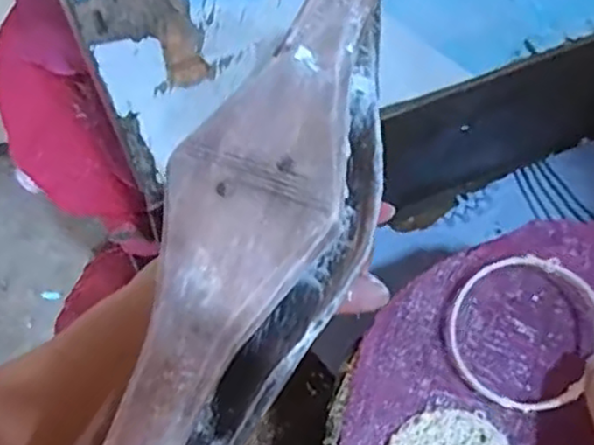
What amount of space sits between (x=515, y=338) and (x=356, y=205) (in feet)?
0.726

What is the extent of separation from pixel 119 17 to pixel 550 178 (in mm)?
460

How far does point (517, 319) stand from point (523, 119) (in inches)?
8.00

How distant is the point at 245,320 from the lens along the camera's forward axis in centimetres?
21.6

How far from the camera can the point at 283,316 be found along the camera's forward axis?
0.246m

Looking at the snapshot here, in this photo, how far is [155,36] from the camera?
0.440 m

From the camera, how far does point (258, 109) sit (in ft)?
0.770

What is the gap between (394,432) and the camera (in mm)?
401

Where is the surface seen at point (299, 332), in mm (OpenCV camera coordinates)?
(0, 40, 244)

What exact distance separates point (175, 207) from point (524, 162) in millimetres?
538

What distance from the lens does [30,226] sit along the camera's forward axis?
144.5 centimetres

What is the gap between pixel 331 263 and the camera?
25.0cm

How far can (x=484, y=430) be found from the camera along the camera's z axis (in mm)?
403

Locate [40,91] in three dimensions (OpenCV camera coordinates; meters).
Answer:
(-0.262, -0.133, 0.680)

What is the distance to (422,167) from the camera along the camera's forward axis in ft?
1.792

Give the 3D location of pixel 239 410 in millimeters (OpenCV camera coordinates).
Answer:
(-21, 67, 237)

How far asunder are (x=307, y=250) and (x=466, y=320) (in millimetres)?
239

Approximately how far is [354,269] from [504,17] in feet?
0.971
